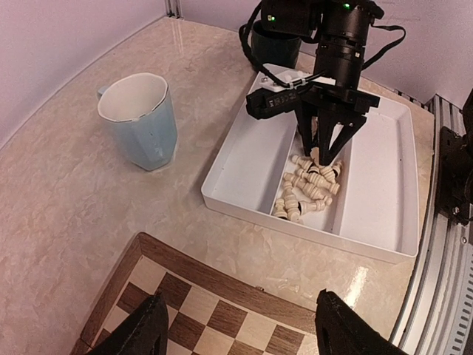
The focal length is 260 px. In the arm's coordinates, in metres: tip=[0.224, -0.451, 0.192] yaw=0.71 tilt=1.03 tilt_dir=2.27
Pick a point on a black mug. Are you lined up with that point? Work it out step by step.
Black mug: pixel (276, 48)
Where the gripper would land if lowered vertically: (238, 319)
Offset right in the picture ≈ 0.071 m
Offset up in the picture ≈ 0.380 m
Picture right, in the arm's axes = (cos(yaw), sin(yaw)) = (cos(0.71), sin(0.71)) = (0.758, 0.652)
Picture up, in the arm's axes = (-sin(yaw), cos(yaw)) = (-0.652, 0.758)
Move = offset right * picture right + offset up * picture up = 0.071 * (0.758, 0.652) + 0.380 * (-0.652, 0.758) = (-0.194, 0.334) m
Target = tip + move = (0.224, -0.451) + (-0.194, 0.334) = (0.030, -0.117) m
Length of the move = sqrt((-0.194)^2 + 0.334^2) = 0.386 m
Lined up (within 0.02 m)? 0.386 >= 0.02, so no
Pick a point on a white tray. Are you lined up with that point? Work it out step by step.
White tray: pixel (372, 218)
Where the gripper would land if lowered vertically: (238, 319)
Offset right in the picture ≈ 0.175 m
Offset up in the picture ≈ 0.110 m
Picture right, in the arm's axes = (cos(yaw), sin(yaw)) = (cos(0.71), sin(0.71)) = (0.758, 0.652)
Picture up, in the arm's axes = (-sin(yaw), cos(yaw)) = (-0.652, 0.758)
Move = offset right * picture right + offset up * picture up = 0.175 * (0.758, 0.652) + 0.110 * (-0.652, 0.758) = (0.061, 0.197) m
Target = tip + move = (0.224, -0.451) + (0.061, 0.197) = (0.285, -0.254) m
Length of the move = sqrt(0.061^2 + 0.197^2) = 0.206 m
Lined up (within 0.02 m)? 0.206 >= 0.02, so no
